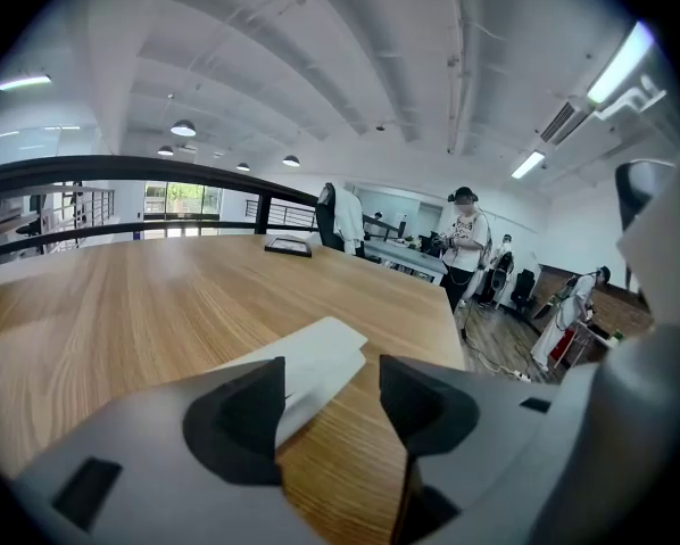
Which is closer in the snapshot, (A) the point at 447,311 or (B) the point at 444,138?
(A) the point at 447,311

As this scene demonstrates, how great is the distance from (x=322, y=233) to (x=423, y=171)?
427.0cm

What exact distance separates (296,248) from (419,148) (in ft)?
15.90

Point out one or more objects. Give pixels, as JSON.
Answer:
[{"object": "case", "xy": [311, 366]}, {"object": "black railing", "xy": [117, 173]}]

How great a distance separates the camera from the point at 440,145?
3367 mm

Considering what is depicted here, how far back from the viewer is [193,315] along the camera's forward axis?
163 millimetres

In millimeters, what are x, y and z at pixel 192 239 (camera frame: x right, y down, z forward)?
(-465, -106, 434)

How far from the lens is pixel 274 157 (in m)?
5.33

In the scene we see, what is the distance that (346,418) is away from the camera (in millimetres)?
110

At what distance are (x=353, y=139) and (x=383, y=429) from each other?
569.9 centimetres

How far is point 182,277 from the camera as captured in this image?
0.23m

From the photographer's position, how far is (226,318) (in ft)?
0.59

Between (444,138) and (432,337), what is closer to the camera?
(432,337)

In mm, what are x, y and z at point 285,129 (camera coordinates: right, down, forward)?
(-1560, -4282, 4089)

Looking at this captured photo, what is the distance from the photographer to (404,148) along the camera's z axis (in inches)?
148.07

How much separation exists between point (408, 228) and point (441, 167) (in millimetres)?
1788

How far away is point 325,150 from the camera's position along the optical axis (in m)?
4.61

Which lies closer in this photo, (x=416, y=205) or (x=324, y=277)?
(x=324, y=277)
